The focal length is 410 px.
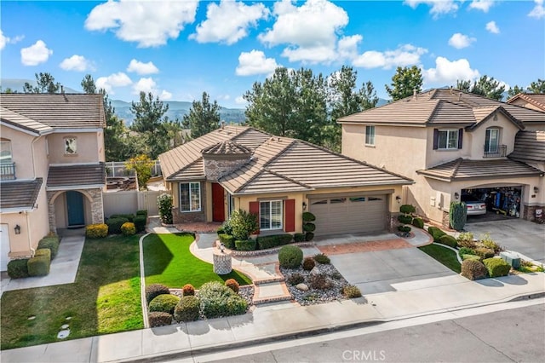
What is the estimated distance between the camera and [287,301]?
46.4 feet

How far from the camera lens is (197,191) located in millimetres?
23203

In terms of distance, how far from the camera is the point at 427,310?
13.6 meters

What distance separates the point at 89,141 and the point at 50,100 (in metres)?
4.45

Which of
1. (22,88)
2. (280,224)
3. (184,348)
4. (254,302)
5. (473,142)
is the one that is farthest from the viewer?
(22,88)

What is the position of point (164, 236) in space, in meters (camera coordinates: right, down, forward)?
(-5.62, 2.87, 21.14)

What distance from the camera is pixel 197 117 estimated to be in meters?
43.9

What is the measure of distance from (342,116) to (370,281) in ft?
85.7

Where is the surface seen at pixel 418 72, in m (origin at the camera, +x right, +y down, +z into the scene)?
(16.41, -12.20, 45.50)

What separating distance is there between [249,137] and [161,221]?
8180mm

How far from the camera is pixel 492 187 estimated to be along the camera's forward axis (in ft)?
77.2

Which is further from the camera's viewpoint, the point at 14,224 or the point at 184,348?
the point at 14,224

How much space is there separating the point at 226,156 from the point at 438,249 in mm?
11702

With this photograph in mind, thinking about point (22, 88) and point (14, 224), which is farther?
point (22, 88)

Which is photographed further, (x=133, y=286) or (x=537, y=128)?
(x=537, y=128)

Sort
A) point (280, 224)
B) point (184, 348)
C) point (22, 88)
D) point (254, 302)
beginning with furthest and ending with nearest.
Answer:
point (22, 88)
point (280, 224)
point (254, 302)
point (184, 348)

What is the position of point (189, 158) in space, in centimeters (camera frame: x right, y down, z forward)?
(-533, -150, 2602)

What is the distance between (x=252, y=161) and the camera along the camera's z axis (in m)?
22.6

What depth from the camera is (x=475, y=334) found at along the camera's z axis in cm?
1226

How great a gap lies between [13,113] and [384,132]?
2172 cm

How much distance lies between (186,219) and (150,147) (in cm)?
1973

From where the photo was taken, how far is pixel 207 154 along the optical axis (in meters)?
22.2

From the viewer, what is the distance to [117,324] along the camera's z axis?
12406mm
